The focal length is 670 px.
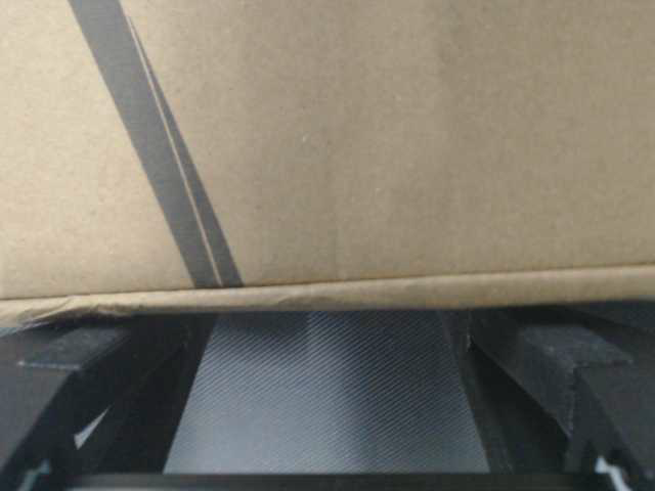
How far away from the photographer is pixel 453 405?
187 mm

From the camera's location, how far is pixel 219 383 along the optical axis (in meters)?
0.189

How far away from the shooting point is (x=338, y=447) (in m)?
0.185

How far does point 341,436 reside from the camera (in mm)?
184

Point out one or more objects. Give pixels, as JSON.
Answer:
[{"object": "box", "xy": [389, 133]}]

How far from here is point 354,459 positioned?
0.612 ft
